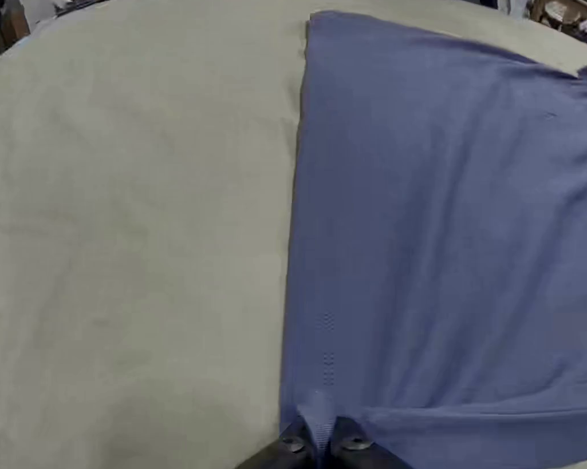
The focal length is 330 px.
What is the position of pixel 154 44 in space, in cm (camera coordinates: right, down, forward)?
(-15.9, -22.2, 31.8)

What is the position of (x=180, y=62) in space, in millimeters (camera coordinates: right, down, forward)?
(-108, -166, 276)

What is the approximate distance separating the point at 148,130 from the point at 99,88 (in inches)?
4.33

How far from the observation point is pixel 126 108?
231 mm

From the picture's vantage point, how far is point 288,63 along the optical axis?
0.887 feet

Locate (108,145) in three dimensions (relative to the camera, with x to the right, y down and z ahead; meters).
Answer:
(-0.131, -0.067, 0.206)

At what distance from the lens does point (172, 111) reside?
0.739ft

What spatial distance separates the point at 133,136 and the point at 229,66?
11.3 centimetres

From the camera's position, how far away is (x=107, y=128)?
21.8cm

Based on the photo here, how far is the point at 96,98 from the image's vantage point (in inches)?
9.64

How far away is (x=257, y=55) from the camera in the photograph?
11.11 inches

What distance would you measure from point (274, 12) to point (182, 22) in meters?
0.12

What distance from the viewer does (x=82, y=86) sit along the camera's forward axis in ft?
0.87

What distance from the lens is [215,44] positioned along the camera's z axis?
12.00 inches

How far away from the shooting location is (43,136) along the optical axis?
0.22 m
